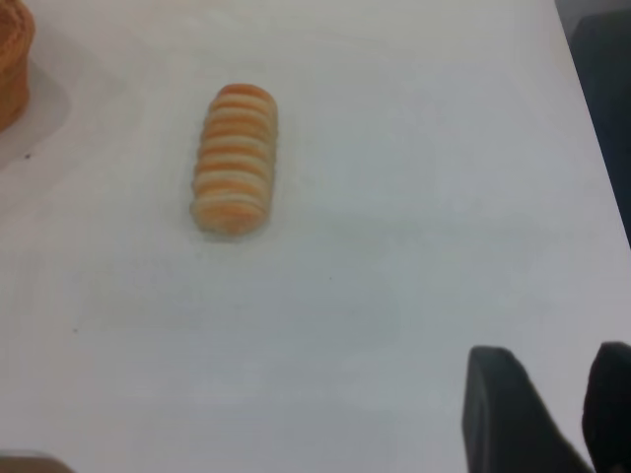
Prompt: camera to the point at (254, 352) distance pls
Roughly is fine.
Response: 439 mm.

Prompt: I'd like the distance from the camera to the point at (133, 210). Roughly is fine.
Response: 494 mm.

Prompt: Find the depth of the point at (84, 265). Roughly is fine.
Response: 466 mm.

Prompt: The point at (470, 127) vs the point at (73, 306): is the first one farther from the camera?
Response: Yes.

Prompt: I want to know how far the point at (202, 305) is from the camera. Roughly is fine.
Response: 455 mm.

Prompt: Compute the depth of the point at (503, 146) in camera coordinates. Roughly is fine.
Response: 554 mm.

Prompt: what's the real distance the point at (470, 127) to the point at (202, 305)
Roughly is fine.
Response: 300 mm.

